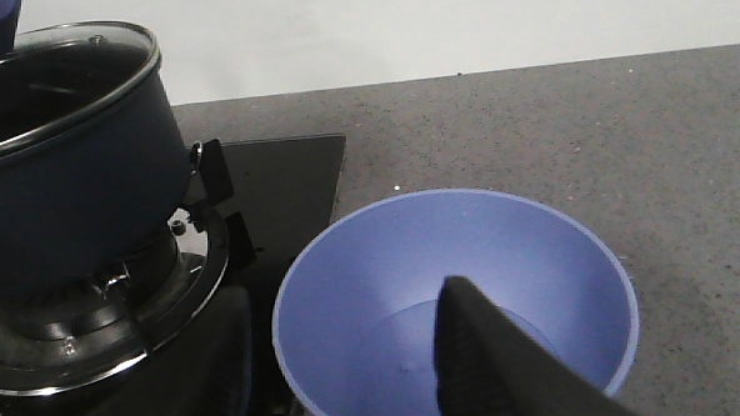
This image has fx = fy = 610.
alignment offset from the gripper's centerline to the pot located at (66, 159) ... 13.0 cm to the left and 3.2 cm down.
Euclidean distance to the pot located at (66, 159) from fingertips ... 22.2 cm.
